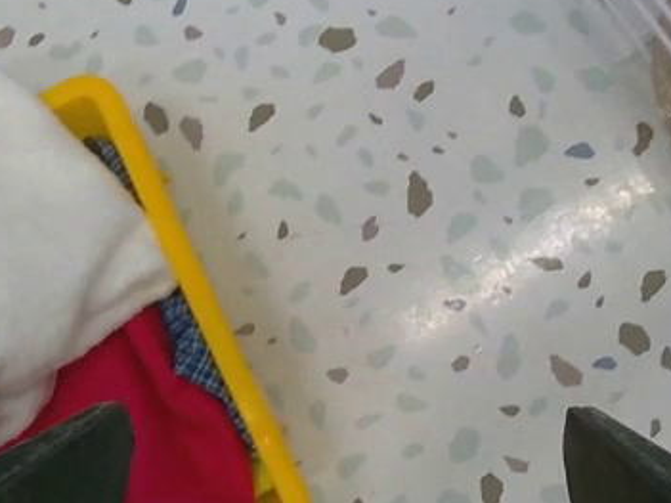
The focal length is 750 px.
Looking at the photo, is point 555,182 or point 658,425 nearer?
point 658,425

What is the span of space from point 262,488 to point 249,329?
0.293ft

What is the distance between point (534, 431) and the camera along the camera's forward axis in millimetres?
380

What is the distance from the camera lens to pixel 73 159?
362mm

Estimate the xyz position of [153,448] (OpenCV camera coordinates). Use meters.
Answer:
(-0.083, 0.090, 0.342)

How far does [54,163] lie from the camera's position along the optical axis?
1.179 ft

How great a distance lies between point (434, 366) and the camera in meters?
0.39

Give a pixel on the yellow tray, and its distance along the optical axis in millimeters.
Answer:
(213, 331), 348 millimeters

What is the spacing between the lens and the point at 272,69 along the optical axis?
0.43m

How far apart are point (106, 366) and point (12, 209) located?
3.22 inches

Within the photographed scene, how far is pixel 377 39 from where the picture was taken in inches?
16.96

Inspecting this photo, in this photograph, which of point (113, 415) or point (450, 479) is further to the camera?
point (450, 479)

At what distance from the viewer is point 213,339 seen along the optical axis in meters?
0.35

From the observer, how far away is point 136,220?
356mm

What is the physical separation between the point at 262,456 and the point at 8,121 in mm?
198

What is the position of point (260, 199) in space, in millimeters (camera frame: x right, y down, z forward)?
(-41, -28, 422)

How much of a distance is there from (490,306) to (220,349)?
0.477 feet

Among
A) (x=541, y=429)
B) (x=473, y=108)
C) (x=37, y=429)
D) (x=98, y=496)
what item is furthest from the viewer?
(x=473, y=108)
